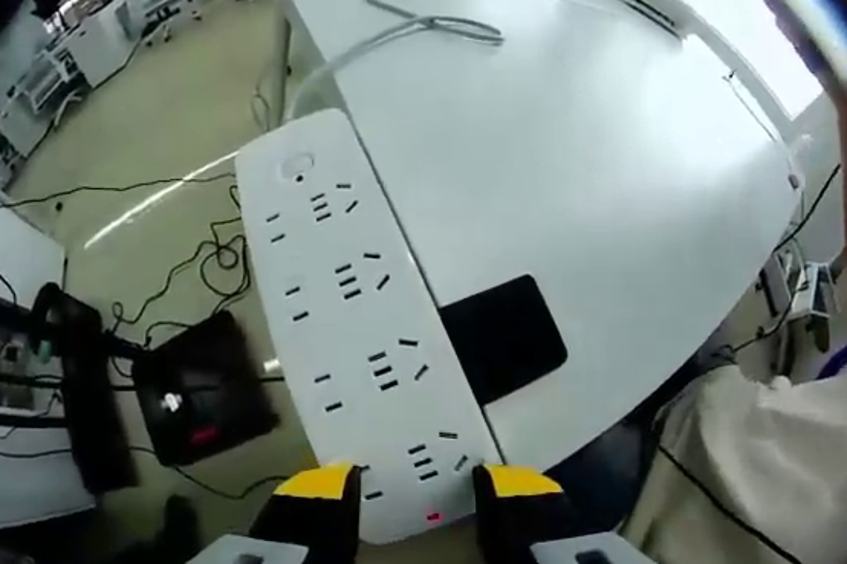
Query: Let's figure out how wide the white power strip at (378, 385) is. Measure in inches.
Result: 2.8 inches
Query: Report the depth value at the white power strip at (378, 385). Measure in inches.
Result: 5.1 inches
